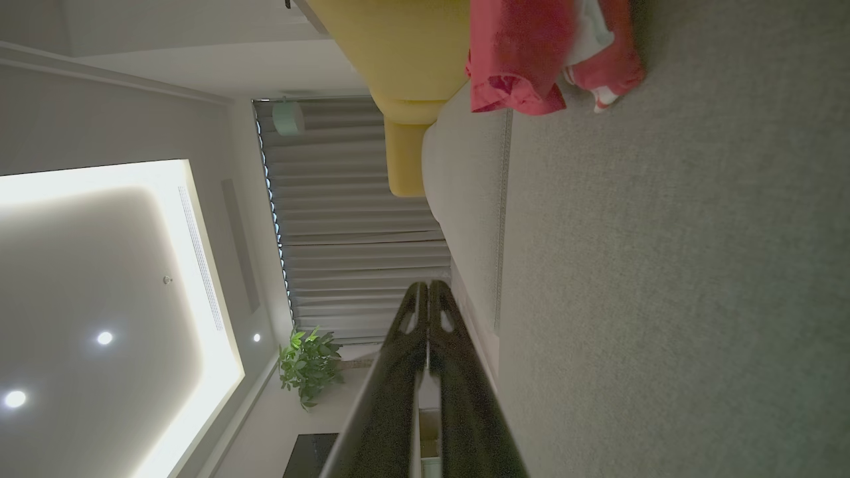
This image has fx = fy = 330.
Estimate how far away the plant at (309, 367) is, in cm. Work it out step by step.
True size ≈ 58.6 cm
Endpoints: (279, 371), (337, 365)
Apparent size = √((337 − 279)² + (371 − 365)²) = 58 px
Depth = focal length × true size ÷ apparent size = 330 × 58.6 ÷ 58 = 333.4 cm
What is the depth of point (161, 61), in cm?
171.5
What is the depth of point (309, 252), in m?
3.854
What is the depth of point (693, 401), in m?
0.130
